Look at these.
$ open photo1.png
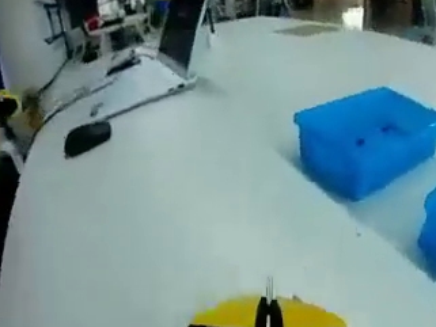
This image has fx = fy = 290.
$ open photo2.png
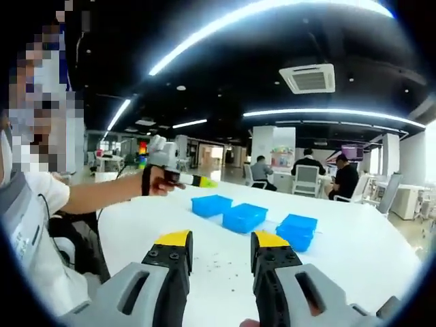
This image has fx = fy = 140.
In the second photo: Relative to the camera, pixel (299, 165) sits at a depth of 232.8 cm.
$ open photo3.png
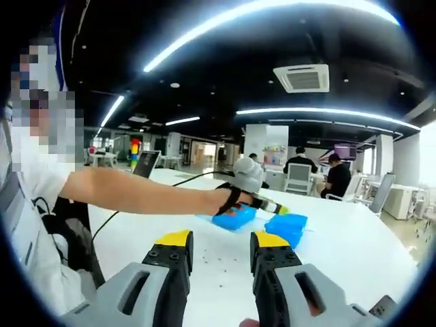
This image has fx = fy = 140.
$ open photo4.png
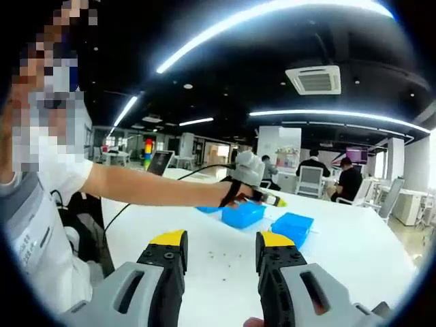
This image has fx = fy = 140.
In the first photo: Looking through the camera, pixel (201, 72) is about 73.1 cm away.
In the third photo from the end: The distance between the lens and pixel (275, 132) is 414.8 cm.
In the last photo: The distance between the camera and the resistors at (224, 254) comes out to 32.4 cm.
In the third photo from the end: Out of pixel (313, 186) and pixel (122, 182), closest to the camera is pixel (122, 182).
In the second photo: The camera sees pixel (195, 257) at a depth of 30.1 cm.
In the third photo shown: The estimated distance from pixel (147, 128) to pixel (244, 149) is 389.6 cm.
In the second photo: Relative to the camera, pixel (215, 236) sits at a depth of 42.4 cm.
